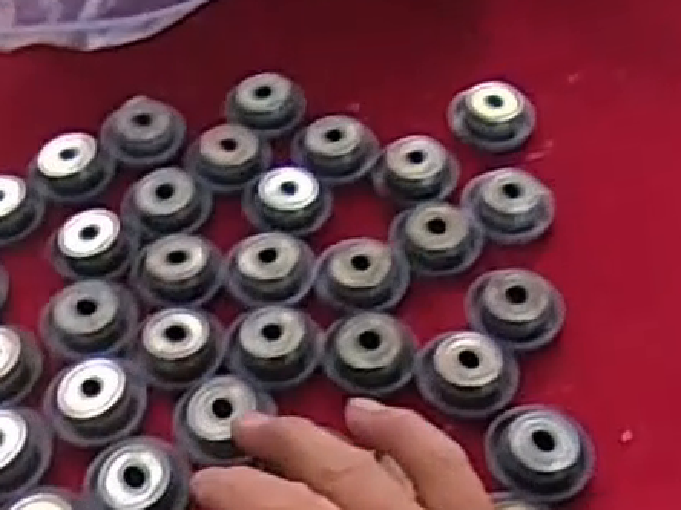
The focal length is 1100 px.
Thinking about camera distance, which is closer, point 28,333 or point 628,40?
point 28,333

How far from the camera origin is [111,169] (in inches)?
17.46

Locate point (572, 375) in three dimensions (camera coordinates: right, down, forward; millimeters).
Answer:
(82, 43, 397)

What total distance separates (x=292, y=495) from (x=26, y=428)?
10.3 cm

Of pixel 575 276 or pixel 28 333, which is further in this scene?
pixel 575 276

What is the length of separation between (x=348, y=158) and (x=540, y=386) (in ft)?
0.39

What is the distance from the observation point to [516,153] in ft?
1.52

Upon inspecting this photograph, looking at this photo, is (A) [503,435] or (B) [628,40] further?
(B) [628,40]

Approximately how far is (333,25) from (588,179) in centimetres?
13.9

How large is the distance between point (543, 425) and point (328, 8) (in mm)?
235

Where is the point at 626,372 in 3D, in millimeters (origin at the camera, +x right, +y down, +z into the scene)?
(100, 41, 397)

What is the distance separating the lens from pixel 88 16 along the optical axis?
0.51 meters

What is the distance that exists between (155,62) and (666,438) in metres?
0.27

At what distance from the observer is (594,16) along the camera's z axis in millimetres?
510

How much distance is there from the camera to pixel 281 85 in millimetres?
463

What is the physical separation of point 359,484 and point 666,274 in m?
0.17

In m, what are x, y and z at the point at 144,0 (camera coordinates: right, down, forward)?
(-0.093, -0.121, 0.514)

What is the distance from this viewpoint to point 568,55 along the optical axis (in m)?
0.50

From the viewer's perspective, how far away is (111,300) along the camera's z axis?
395mm

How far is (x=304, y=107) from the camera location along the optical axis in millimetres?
468

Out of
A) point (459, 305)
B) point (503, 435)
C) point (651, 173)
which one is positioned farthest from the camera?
point (651, 173)

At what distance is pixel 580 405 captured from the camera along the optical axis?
1.276ft

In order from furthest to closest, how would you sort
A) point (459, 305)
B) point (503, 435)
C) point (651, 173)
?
point (651, 173) → point (459, 305) → point (503, 435)
